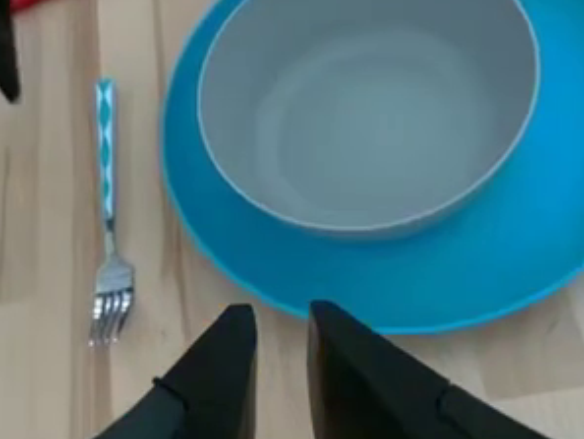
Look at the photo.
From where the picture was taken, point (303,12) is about 14.0 inches away.
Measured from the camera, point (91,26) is 17.3 inches away.
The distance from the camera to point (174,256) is 14.0 inches.
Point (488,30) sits 12.8 inches from the camera.
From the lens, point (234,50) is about 13.4 inches away.
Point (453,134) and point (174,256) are 6.5 inches apart.
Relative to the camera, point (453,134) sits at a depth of 13.5 inches.
